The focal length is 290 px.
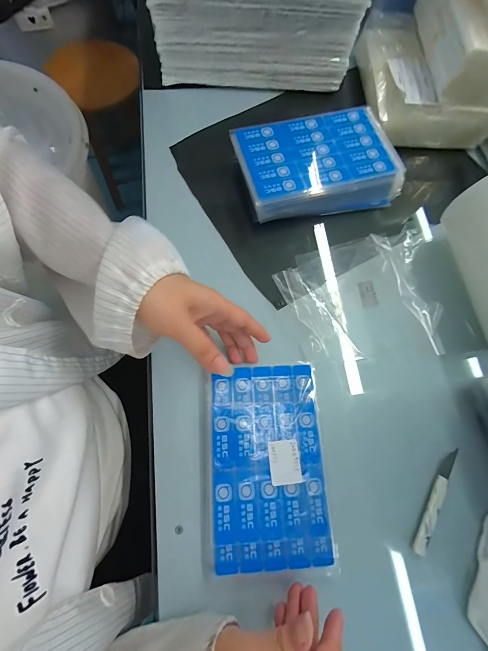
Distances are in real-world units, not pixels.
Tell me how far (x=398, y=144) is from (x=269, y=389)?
0.40 meters

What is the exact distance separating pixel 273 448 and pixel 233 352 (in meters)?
0.11

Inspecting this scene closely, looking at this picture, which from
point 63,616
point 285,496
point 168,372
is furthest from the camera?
point 168,372

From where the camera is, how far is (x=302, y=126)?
384mm

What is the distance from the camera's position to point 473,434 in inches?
13.05

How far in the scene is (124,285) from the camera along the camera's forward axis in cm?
21.0

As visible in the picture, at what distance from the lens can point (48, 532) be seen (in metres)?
0.22

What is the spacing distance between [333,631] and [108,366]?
32.2cm

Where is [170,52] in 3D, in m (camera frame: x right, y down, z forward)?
(-0.102, -0.379, 0.404)

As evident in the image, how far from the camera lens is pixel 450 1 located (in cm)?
35.6

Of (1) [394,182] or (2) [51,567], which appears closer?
(2) [51,567]

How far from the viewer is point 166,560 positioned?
0.27m

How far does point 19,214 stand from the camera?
0.24m

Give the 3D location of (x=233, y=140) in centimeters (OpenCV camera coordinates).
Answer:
(-1.3, -23.7, 37.2)

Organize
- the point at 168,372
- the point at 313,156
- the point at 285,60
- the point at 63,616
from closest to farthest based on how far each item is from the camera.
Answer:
the point at 63,616, the point at 168,372, the point at 313,156, the point at 285,60

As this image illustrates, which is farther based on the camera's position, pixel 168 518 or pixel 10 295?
pixel 168 518

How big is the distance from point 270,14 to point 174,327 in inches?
16.86

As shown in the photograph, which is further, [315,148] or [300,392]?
[315,148]

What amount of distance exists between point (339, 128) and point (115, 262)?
1.165ft

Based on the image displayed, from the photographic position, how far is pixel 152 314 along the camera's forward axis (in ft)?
0.72

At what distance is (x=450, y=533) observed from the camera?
1.011 ft

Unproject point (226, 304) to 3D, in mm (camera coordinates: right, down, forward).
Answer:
(-16, -18, 255)

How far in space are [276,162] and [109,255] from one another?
25.5 centimetres
